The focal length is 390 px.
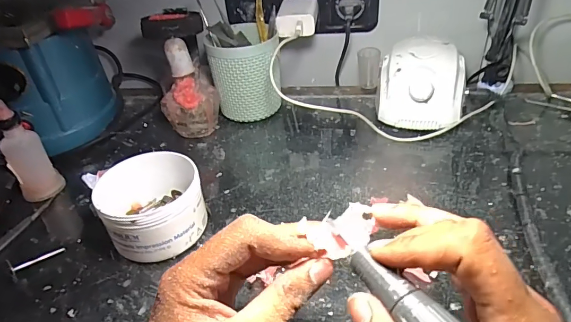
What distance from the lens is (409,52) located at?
504 millimetres

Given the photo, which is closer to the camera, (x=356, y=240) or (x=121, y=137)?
(x=356, y=240)

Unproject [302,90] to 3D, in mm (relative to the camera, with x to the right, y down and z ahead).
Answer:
(26, -110, 619)

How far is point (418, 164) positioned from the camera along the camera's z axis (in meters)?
0.443

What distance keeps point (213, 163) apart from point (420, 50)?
29.7cm

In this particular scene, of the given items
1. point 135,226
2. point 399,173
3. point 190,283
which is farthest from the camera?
point 399,173

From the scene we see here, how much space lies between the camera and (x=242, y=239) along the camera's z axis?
0.199m

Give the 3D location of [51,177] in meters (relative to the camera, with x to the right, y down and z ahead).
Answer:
(-0.260, 0.018, 0.439)

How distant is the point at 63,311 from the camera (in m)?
0.322

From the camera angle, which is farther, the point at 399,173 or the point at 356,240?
the point at 399,173

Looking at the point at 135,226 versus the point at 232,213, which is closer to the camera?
the point at 135,226

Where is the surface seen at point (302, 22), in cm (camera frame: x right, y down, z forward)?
(2.2, -17.8, 50.9)

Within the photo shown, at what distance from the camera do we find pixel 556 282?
0.939ft

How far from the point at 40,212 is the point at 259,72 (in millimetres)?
295

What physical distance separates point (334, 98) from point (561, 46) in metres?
0.328

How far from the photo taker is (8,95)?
1.414ft

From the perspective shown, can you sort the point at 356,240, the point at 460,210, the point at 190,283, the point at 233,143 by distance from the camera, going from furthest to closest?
the point at 233,143
the point at 460,210
the point at 356,240
the point at 190,283

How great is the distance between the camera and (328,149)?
1.576 ft

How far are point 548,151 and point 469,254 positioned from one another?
1.208ft

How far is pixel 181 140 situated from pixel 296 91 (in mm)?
200

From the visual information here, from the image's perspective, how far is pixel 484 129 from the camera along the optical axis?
1.600 feet

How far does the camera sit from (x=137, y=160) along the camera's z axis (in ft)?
1.268

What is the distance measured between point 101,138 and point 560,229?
52.7cm
